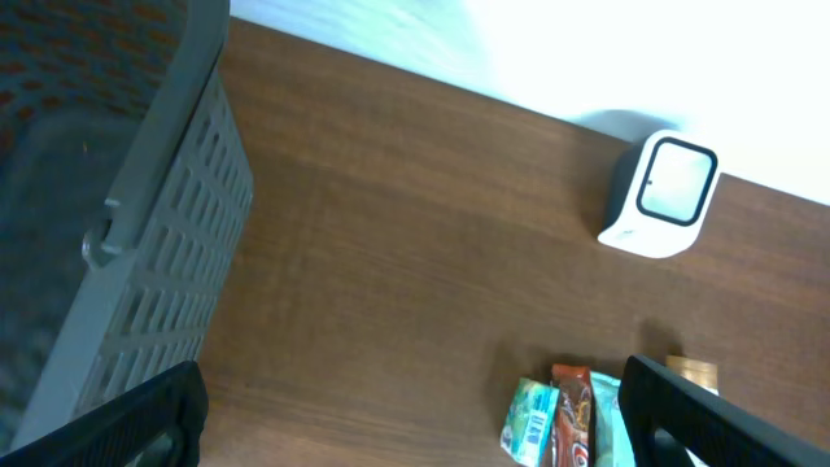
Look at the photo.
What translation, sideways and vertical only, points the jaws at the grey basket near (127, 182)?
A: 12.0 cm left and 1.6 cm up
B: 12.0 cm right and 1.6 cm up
A
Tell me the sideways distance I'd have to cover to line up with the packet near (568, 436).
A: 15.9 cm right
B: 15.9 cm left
A
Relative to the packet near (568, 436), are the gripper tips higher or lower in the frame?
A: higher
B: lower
A
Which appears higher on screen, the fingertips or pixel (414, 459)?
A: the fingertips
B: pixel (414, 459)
A
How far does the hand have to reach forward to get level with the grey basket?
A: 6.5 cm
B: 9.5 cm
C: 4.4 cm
B
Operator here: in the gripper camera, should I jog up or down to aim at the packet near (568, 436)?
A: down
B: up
A
